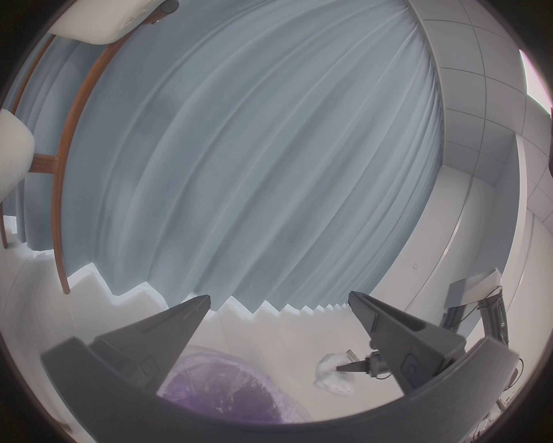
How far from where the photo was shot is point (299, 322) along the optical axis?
850mm

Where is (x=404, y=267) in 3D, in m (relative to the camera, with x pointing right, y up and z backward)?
(1.856, -0.658, -1.712)

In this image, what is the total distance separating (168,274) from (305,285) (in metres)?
0.738

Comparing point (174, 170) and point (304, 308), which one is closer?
point (174, 170)

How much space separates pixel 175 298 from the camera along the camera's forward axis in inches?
15.82

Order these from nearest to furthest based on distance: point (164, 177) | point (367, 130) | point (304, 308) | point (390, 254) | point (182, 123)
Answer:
point (182, 123)
point (164, 177)
point (367, 130)
point (304, 308)
point (390, 254)

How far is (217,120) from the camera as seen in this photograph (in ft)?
1.080

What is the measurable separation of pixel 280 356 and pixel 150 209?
0.757 metres

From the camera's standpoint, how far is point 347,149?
0.567 meters

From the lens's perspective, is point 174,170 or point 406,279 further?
point 406,279

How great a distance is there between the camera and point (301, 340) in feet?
2.290

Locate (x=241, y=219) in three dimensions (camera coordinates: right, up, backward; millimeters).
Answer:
(-124, 10, -497)

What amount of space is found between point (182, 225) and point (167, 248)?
0.342 feet

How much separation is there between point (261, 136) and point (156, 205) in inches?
12.80

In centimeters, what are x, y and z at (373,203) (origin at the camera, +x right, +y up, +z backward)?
(56.9, 11.2, -78.4)

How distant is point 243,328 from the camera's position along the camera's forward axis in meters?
0.580

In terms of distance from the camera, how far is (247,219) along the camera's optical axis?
1.615 feet

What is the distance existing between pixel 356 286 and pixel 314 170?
54.63 inches

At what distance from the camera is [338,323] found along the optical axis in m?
1.099

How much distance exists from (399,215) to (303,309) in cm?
116.8

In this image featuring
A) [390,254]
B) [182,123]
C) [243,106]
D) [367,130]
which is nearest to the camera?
[182,123]

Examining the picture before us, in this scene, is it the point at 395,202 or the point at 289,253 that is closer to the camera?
the point at 289,253

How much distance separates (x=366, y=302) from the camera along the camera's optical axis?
0.067m
